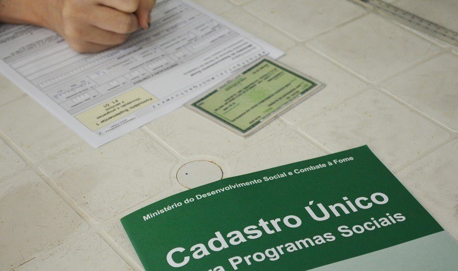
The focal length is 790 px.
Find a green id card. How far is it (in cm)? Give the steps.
Location: (256, 96)
Endpoints: (190, 107), (321, 83)
Size in the image = sqrt((321 - 190)**2 + (107 - 83)**2) = 133 px
Real size ~ 11.0 cm
Distance = focal length * real size / size in the image = 790 * 11.0 / 133 = 65.3 cm
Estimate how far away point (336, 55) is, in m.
0.695
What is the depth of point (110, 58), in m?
0.706
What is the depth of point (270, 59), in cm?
69.1
